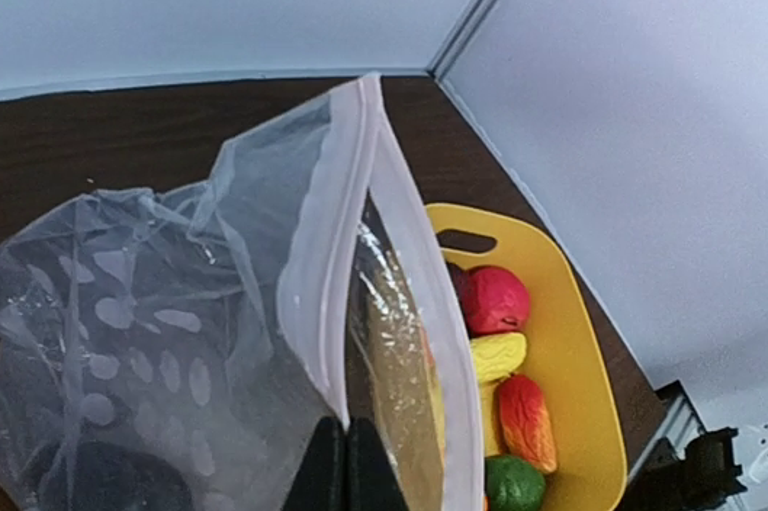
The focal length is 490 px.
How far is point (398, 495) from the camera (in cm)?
6.4
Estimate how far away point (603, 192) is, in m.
0.693
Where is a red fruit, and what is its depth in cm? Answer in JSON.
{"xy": [494, 301], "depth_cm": 49.4}
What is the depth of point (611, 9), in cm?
63.5
